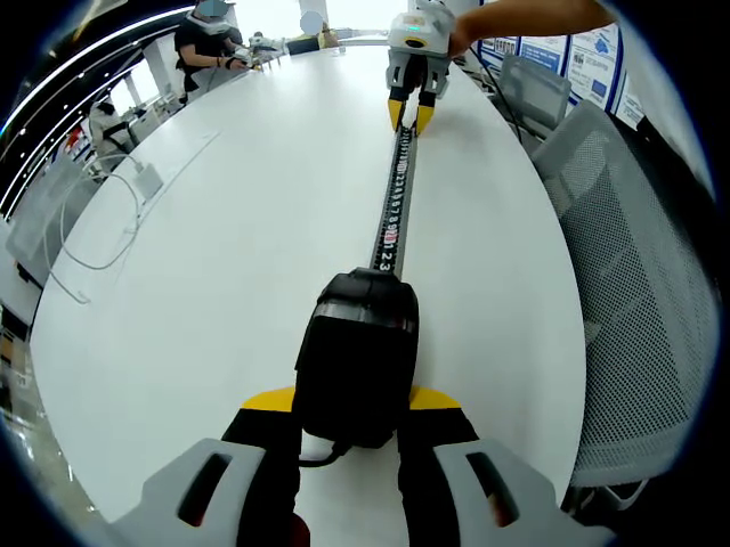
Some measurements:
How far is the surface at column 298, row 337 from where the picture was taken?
17.2 cm.
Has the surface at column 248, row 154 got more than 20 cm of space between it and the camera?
Yes.
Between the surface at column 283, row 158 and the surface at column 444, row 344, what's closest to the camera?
The surface at column 444, row 344.
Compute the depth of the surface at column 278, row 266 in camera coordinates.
20.4 cm.
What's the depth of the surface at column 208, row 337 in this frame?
17.3 cm.
